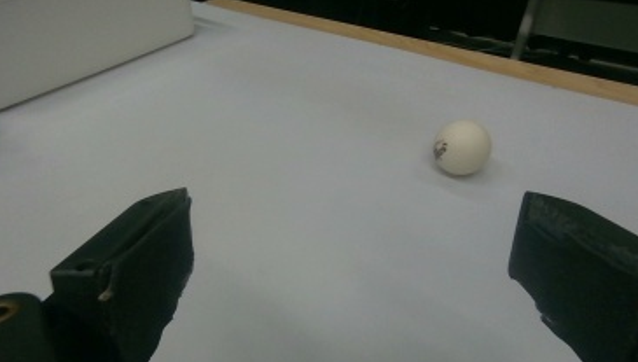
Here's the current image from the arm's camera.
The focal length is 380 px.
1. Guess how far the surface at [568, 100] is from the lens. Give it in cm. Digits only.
37.4
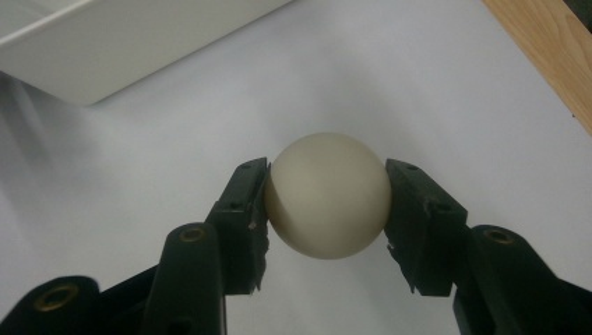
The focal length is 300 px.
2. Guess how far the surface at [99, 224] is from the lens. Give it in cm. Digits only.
23.5
